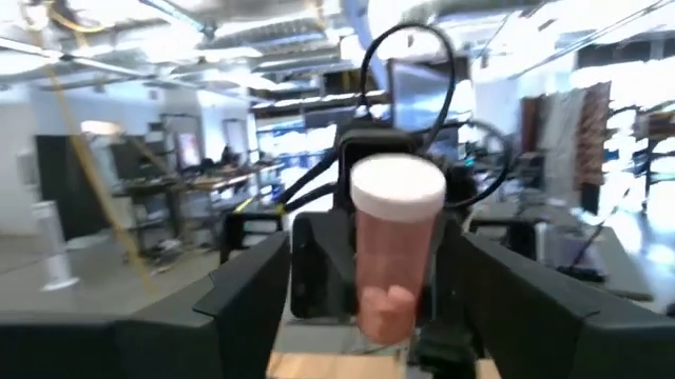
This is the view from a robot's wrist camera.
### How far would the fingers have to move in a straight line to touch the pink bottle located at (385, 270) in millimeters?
12 mm

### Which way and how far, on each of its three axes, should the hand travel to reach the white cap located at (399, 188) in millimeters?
8 mm right; 20 mm up; 5 mm forward

